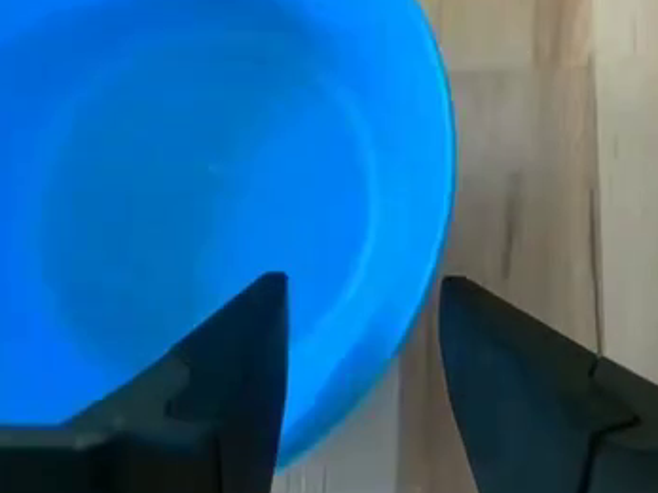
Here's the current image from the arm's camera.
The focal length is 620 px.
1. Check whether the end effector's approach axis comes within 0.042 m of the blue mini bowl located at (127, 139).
no
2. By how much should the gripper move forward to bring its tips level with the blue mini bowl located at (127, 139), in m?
Roughly 0.057 m.
